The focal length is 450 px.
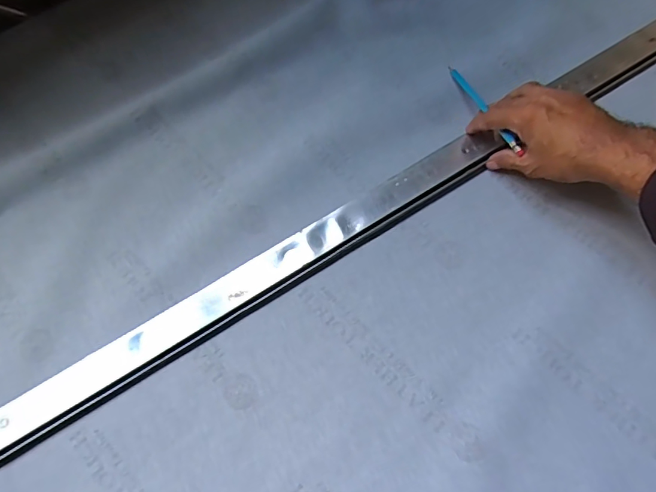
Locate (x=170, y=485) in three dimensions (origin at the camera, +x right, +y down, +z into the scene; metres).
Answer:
(-0.144, 0.220, 0.410)

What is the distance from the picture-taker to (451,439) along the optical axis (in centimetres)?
41.4

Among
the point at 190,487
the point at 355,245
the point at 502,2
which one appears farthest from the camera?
the point at 502,2

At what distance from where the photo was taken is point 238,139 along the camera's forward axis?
545mm

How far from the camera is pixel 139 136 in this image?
543mm

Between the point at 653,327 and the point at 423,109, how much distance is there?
335mm

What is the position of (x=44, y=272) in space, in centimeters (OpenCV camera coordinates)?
(-31.2, 2.9, 49.3)

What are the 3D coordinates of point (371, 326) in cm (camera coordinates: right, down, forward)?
(4.4, 8.2, 45.6)

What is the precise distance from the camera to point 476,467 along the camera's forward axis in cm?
40.4

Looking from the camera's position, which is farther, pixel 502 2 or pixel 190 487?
pixel 502 2

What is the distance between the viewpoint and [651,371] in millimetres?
428

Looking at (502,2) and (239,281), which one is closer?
(239,281)

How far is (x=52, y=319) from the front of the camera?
46.8 centimetres

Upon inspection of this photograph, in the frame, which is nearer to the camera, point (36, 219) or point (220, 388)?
point (220, 388)

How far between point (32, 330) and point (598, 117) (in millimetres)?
594

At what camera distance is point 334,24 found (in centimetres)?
59.2

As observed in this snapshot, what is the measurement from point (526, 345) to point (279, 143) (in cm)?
35.2

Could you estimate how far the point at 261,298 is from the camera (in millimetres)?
467

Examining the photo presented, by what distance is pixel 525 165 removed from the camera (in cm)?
45.3

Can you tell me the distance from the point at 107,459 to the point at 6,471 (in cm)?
9.6

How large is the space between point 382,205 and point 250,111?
0.691ft

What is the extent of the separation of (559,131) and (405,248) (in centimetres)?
18.4

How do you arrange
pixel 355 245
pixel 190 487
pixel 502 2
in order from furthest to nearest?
pixel 502 2 > pixel 355 245 > pixel 190 487
